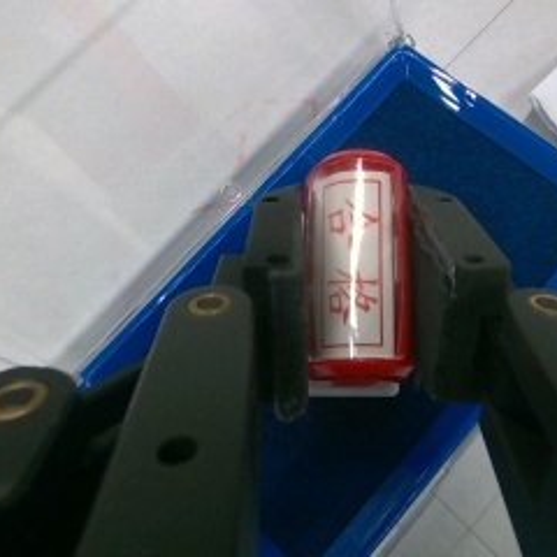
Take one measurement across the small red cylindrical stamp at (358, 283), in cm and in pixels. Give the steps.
True span ~ 4.9 cm
Endpoints: (355, 149), (361, 383)
Span in pixels = sqrt((361 - 355)**2 + (383 - 149)**2) = 234 px
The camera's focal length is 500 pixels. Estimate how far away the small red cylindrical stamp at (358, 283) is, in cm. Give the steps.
Depth = focal length * true span / span in pixels = 500 * 4.9 / 234 = 10.5 cm
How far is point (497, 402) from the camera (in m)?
0.08
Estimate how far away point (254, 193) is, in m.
0.14
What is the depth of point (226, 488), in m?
0.05
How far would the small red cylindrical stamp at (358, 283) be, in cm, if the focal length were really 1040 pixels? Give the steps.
Depth = focal length * true span / span in pixels = 1040 * 4.9 / 234 = 21.8 cm
